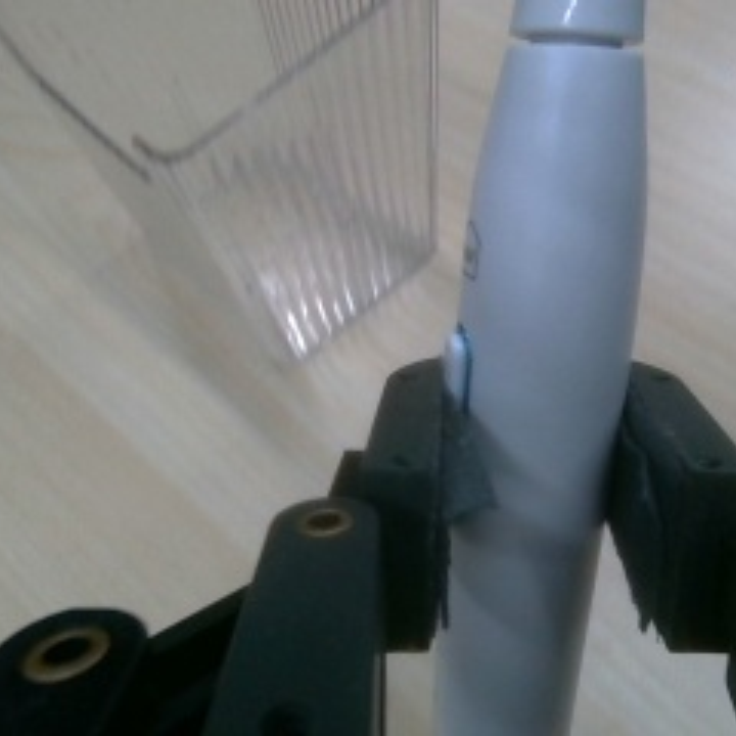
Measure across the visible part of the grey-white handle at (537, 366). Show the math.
Physical size ≈ 2.3 cm
Opposite edges: (450, 357), (627, 377)
Size in the image = √((627 − 450)² + (377 − 357)²) = 178 px
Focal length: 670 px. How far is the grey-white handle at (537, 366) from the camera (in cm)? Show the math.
Distance = focal length × physical size / size in the image = 670 × 2.3 / 178 = 8.7 cm
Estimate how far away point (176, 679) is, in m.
0.062
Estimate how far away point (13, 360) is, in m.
0.247
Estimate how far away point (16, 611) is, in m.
0.205
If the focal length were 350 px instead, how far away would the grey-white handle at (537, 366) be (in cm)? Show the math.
Distance = focal length × physical size / size in the image = 350 × 2.3 / 178 = 4.5 cm
